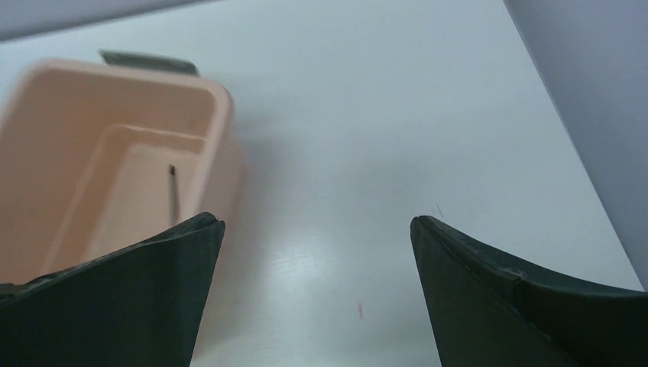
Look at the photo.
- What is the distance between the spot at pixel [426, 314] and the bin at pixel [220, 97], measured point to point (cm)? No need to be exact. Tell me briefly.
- Looks like 30 cm.
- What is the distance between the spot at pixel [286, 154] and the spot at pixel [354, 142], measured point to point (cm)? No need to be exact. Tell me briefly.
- Looks like 9 cm.
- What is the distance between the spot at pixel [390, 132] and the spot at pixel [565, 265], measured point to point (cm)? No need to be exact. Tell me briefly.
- Looks like 25 cm.
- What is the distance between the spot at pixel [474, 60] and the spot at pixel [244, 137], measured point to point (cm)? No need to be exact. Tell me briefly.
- Looks like 34 cm.
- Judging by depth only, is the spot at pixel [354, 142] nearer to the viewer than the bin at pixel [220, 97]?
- no
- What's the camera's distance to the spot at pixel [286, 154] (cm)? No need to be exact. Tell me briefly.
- I'd say 42 cm.
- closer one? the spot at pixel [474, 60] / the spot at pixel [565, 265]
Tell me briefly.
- The spot at pixel [565, 265] is in front.
